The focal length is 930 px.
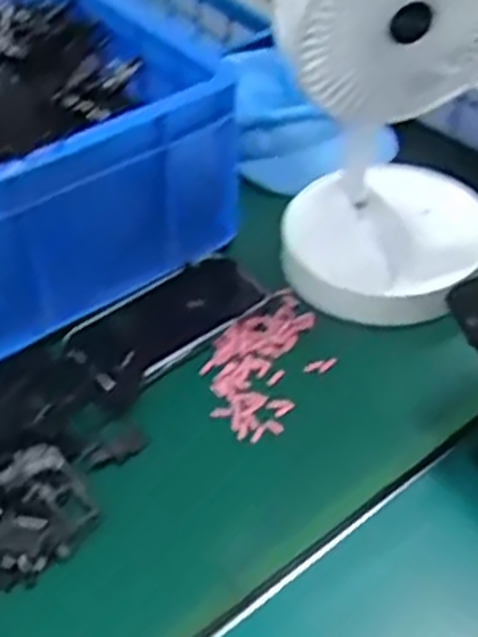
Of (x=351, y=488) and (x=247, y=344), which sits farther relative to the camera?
(x=247, y=344)

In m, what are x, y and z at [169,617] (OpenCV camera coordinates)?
(-0.042, 0.182, 0.561)

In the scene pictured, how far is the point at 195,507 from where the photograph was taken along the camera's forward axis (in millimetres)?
600

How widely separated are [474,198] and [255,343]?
0.208 m

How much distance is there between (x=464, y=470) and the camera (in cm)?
61.4

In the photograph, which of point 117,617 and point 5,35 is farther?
point 5,35

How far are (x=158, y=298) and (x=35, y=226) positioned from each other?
0.149m

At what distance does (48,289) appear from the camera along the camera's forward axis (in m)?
0.652

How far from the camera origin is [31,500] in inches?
22.47

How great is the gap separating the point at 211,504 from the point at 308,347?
0.139 meters

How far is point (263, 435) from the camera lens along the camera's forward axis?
0.625 m

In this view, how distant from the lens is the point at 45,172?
0.605 m

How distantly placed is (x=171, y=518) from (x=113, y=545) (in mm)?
42

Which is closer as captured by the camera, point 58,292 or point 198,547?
point 198,547

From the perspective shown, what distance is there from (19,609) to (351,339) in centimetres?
29.9

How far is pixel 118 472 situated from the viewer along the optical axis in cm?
60.2

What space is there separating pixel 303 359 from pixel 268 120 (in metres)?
0.241

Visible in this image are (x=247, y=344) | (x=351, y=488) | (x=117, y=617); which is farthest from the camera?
(x=247, y=344)

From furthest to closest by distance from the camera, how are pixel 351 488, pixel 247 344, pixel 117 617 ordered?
1. pixel 247 344
2. pixel 351 488
3. pixel 117 617

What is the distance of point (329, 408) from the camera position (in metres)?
0.638

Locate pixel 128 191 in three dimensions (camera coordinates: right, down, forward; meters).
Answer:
(-0.079, -0.090, 0.662)

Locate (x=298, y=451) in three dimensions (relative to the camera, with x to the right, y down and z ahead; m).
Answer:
(0.040, 0.089, 0.621)

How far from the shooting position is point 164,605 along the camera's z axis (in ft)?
1.848
